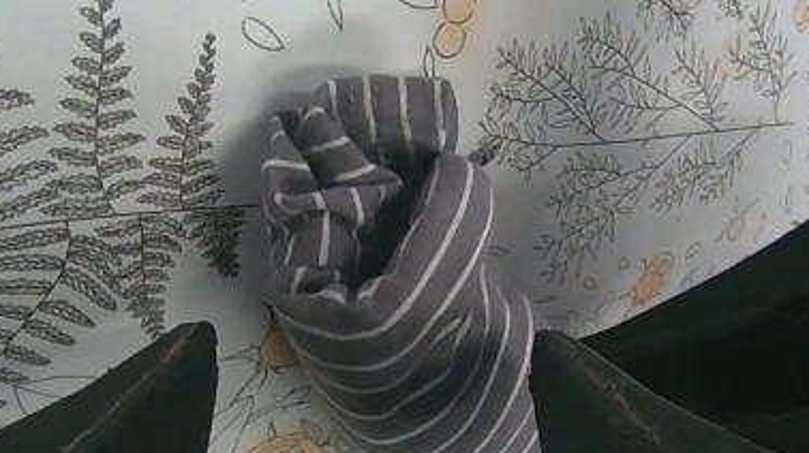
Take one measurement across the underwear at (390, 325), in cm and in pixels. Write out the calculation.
Actual size ≈ 4.4 cm
Edges: (300, 354), (508, 289)
Size in pixels = √((508 − 300)² + (354 − 289)²) = 218 px
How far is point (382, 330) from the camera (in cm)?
14.6
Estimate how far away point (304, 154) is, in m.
0.158
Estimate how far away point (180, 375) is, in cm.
12.7
